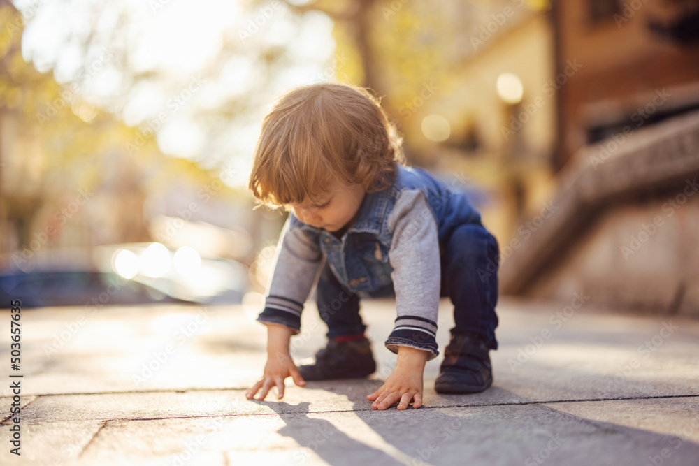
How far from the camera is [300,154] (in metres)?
1.90

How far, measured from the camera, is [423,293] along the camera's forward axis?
6.19 ft

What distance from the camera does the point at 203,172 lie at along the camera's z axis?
13797 millimetres

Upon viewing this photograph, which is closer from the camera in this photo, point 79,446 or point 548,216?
point 79,446

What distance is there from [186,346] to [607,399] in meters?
2.40

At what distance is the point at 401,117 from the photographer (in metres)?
11.4

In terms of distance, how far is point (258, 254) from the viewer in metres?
24.5

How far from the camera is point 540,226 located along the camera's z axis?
5.93 meters

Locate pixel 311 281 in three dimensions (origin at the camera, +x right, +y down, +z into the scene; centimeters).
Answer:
(-14, 17, 230)

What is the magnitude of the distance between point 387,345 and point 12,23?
16.8ft

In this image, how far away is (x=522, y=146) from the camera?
52.9 feet

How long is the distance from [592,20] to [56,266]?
11.0 metres

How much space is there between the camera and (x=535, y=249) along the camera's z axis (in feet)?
19.9

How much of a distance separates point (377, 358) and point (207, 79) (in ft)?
29.6

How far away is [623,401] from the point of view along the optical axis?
167 cm

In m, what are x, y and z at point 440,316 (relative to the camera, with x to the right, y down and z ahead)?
(0.73, 0.68, 5.15)

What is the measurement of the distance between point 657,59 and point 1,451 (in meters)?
12.0

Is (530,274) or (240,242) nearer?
(530,274)

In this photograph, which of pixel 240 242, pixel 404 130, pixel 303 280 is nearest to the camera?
pixel 303 280

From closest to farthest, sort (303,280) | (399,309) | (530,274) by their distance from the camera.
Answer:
(399,309), (303,280), (530,274)

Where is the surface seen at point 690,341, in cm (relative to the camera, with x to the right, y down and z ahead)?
(159, 50, 296)

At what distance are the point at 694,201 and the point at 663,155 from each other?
0.36m
